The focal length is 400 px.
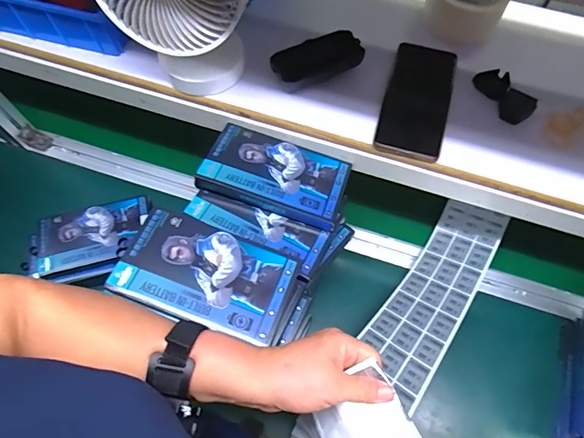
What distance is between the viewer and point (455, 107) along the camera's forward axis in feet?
1.567

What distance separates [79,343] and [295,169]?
282 mm

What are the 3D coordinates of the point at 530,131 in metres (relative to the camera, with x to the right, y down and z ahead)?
(0.283, -0.103, 0.471)

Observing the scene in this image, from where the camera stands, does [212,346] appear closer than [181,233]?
Yes

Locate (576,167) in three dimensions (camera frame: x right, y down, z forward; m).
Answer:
(0.330, -0.059, 0.458)

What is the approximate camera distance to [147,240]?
40.7 centimetres

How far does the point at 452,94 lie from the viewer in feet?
1.607

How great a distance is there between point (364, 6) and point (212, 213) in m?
0.332

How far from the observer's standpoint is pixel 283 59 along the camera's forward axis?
1.589 ft

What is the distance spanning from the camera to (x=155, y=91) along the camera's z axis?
507 millimetres

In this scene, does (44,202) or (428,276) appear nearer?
(428,276)

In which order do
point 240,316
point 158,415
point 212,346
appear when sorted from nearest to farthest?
point 158,415, point 212,346, point 240,316

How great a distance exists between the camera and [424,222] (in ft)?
2.165

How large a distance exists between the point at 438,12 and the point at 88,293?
49.8cm

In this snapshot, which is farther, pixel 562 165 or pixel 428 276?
pixel 428 276

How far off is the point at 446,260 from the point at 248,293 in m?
0.354

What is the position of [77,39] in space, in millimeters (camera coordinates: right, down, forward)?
(-272, -228, 523)

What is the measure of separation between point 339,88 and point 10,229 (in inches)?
23.53

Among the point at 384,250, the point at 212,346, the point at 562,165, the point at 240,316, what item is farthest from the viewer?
the point at 384,250

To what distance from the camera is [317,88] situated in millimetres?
483

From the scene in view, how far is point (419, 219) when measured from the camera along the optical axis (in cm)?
66.3

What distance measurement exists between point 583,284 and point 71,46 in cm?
80.8

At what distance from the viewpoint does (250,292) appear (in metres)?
0.388
